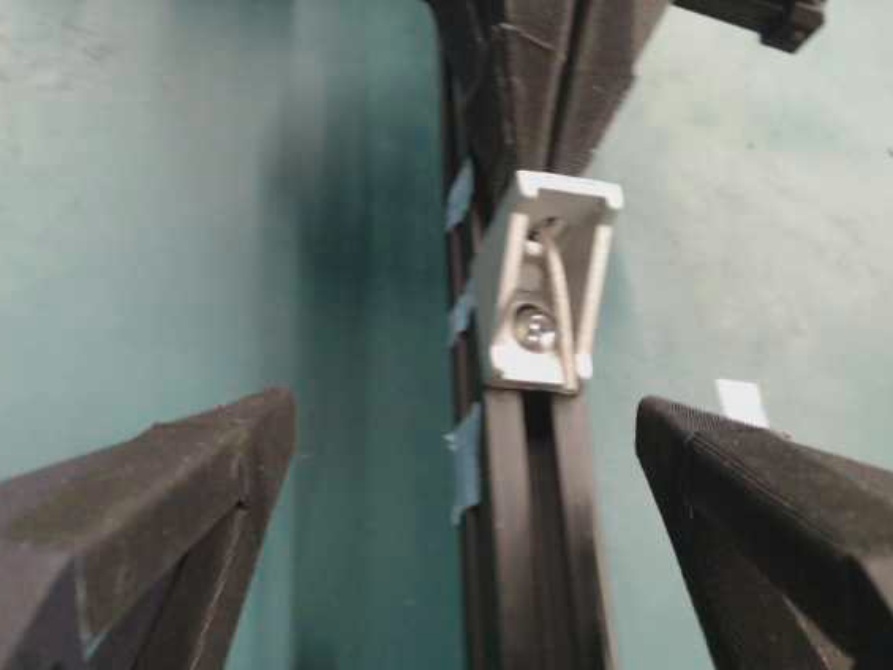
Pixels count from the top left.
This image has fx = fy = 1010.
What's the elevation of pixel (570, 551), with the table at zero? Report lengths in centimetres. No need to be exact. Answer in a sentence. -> Relative to the table, the height of pixel (570, 551) is 4 centimetres.
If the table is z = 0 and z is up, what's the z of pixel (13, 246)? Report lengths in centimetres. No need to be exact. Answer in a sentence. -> Measured up from the table, pixel (13, 246) is at 0 centimetres.
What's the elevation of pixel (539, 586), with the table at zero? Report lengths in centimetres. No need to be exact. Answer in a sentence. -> Pixel (539, 586) is 3 centimetres above the table.
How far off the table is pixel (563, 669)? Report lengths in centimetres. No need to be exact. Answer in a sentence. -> Pixel (563, 669) is 3 centimetres above the table.
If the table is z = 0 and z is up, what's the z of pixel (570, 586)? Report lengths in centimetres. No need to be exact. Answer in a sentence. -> Measured up from the table, pixel (570, 586) is at 4 centimetres.
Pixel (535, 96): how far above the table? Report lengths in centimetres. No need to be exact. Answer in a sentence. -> Pixel (535, 96) is 7 centimetres above the table.
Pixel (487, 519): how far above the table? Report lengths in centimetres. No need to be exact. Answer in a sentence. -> Measured up from the table, pixel (487, 519) is at 3 centimetres.
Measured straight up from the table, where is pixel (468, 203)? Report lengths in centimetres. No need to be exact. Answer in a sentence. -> Relative to the table, the height of pixel (468, 203) is 3 centimetres.
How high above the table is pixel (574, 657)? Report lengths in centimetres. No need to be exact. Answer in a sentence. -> Measured up from the table, pixel (574, 657) is at 3 centimetres.
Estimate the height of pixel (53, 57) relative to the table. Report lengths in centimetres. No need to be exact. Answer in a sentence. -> Pixel (53, 57) is 0 centimetres above the table.
